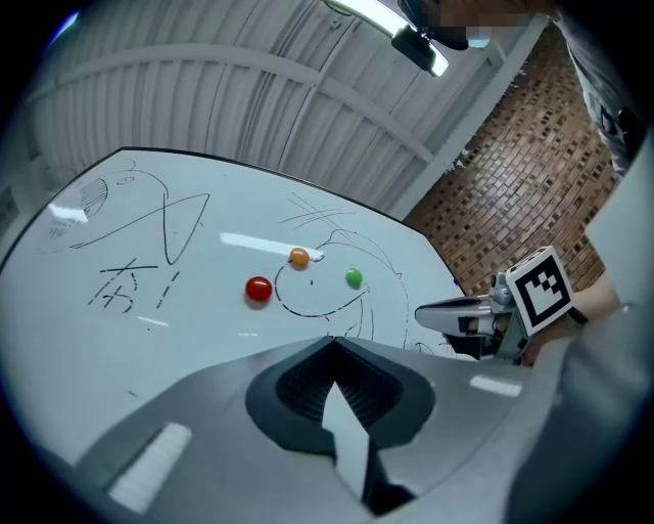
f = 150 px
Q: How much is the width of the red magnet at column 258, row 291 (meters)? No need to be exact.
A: roughly 0.03 m
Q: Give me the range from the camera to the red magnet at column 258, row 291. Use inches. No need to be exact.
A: roughly 6 in
